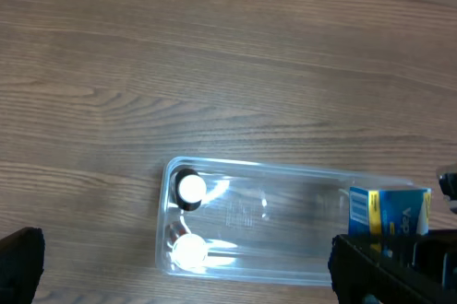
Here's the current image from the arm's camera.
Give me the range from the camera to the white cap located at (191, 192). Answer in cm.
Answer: about 32.1 centimetres
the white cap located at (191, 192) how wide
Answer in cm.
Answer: about 3.0 centimetres
